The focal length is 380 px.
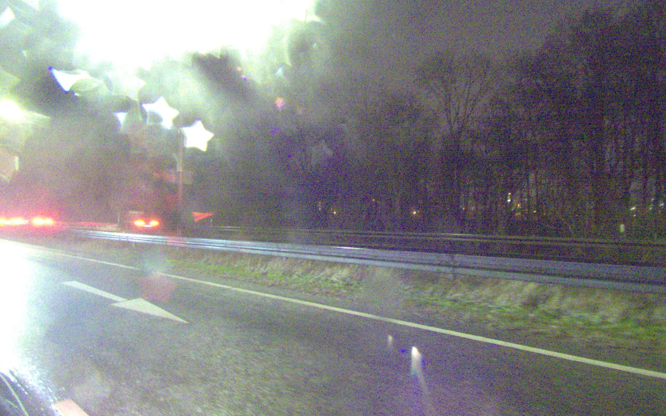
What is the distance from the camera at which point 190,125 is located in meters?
46.1

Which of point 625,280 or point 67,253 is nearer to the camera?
point 625,280

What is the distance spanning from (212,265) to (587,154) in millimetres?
25193

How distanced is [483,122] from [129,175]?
132 feet

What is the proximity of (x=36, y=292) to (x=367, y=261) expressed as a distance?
20.5 feet

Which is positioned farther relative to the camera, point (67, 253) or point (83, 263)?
point (67, 253)

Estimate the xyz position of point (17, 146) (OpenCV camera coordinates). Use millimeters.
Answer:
(-26558, -5027, 31021)

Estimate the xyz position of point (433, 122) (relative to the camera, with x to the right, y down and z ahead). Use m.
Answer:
(6.04, -5.03, 23.21)

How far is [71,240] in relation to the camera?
1917 centimetres

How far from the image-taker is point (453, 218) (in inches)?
796

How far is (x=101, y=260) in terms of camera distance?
11.7 m

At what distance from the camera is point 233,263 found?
938 cm

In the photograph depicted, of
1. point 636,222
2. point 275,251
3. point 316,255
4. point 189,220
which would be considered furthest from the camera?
point 189,220

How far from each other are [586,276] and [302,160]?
43.3 m

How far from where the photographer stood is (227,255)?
10.7 meters

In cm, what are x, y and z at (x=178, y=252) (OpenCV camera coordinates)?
(-468, 133, 1139)

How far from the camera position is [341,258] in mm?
7393

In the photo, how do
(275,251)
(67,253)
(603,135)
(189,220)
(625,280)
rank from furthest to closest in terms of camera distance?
(189,220) > (603,135) > (67,253) > (275,251) > (625,280)

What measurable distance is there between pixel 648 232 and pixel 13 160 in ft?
139

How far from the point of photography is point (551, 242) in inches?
553

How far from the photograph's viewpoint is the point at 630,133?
27.2m

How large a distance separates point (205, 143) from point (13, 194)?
1242 inches

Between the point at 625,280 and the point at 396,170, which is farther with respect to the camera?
the point at 396,170
